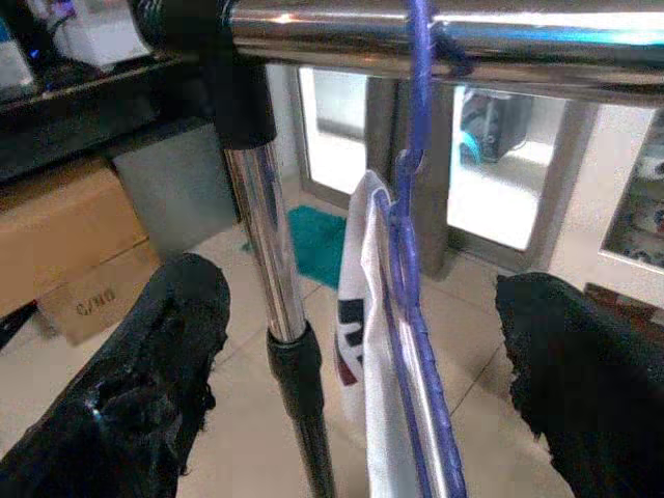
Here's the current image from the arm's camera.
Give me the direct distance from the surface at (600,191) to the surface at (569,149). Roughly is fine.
Between the surface at (600,191) and the surface at (569,149), the distance is 422 millimeters.
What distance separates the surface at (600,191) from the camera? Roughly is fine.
The surface at (600,191) has a depth from the camera of 615 millimeters.
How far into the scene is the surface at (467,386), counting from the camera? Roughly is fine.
The picture puts the surface at (467,386) at a depth of 996 millimeters.
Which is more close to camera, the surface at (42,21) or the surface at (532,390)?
In the comparison between the surface at (42,21) and the surface at (532,390), the closer to the camera is the surface at (532,390).
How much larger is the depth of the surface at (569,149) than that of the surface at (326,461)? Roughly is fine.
In this image, the surface at (569,149) is behind the surface at (326,461) by roughly 654 millimeters.
